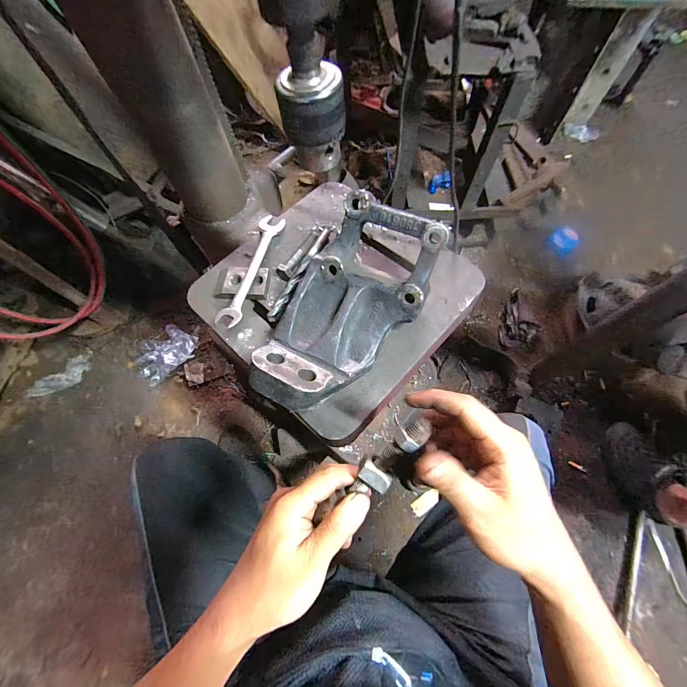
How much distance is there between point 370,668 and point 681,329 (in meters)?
1.01

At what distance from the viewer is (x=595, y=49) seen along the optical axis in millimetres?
1226

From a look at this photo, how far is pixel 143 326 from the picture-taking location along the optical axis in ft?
4.00

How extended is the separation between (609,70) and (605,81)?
3.9 cm

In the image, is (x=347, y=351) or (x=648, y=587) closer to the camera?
(x=347, y=351)

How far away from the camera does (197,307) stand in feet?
1.43

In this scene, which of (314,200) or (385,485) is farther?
(314,200)

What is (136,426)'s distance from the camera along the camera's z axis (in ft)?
3.48

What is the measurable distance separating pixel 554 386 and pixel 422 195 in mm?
807

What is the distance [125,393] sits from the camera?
1117 millimetres

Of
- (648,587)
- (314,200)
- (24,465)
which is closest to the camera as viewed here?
(314,200)

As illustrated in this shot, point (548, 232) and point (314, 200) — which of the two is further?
point (548, 232)

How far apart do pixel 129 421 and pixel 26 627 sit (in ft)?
1.87

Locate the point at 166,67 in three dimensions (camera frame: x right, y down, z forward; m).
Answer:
(-0.181, -0.283, 0.333)

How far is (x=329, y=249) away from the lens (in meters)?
0.40

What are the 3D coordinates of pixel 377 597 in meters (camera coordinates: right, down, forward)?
(0.044, 0.324, 0.415)

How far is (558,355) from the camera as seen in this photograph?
3.506 ft

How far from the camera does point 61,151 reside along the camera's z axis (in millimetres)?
1064

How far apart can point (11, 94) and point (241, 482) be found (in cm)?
124.8

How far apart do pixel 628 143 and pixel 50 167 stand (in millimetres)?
2469

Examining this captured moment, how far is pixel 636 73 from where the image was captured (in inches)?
58.01

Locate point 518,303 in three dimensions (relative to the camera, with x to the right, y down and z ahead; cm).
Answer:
(60.4, -13.6, 111.9)

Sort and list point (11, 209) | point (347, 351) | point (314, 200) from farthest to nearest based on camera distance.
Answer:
point (11, 209), point (314, 200), point (347, 351)
